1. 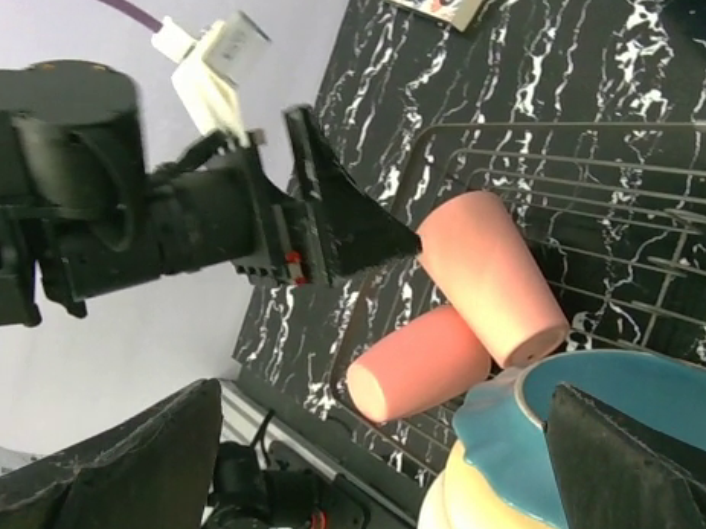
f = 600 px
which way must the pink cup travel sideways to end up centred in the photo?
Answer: left
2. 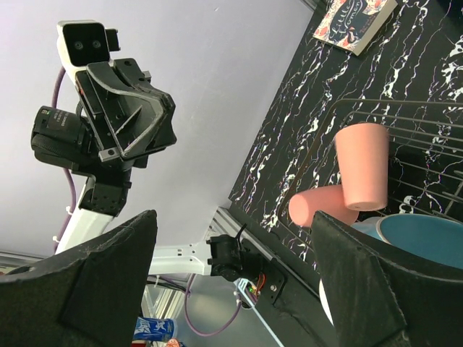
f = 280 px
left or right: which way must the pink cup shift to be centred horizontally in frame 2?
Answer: left
